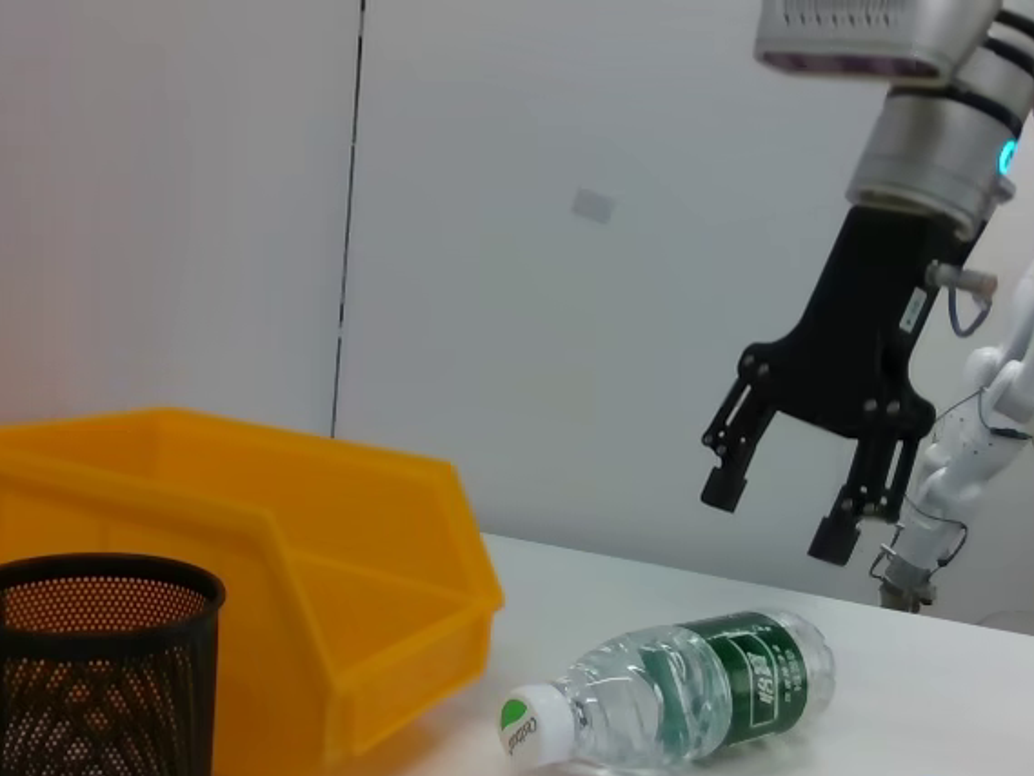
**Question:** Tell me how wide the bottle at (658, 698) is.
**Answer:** I'd put it at 5.6 centimeters.

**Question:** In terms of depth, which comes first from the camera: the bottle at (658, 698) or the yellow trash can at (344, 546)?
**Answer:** The bottle is closest.

